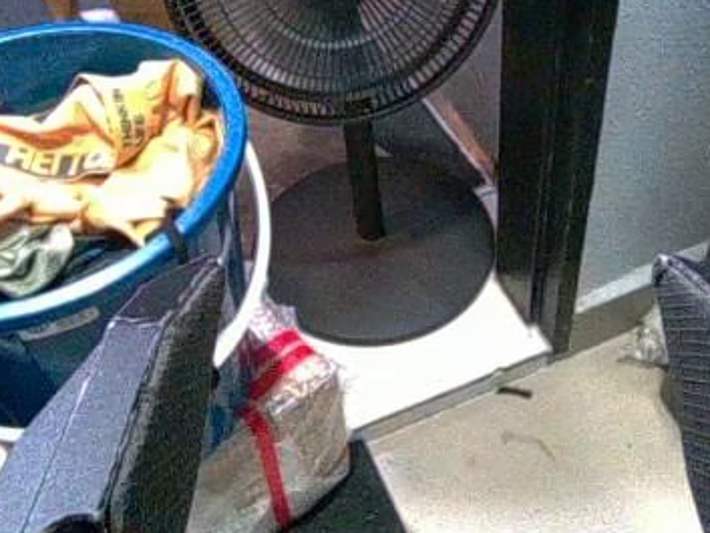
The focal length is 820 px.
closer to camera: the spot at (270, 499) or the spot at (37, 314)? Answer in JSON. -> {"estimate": "spot at (37, 314)"}
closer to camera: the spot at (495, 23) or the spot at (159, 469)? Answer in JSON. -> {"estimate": "spot at (159, 469)"}
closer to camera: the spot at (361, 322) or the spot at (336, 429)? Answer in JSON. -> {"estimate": "spot at (336, 429)"}
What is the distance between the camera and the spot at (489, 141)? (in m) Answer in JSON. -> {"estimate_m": 1.104}
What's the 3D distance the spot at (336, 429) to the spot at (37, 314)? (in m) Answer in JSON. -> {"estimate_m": 0.421}
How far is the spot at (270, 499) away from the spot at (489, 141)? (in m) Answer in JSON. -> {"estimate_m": 0.564}
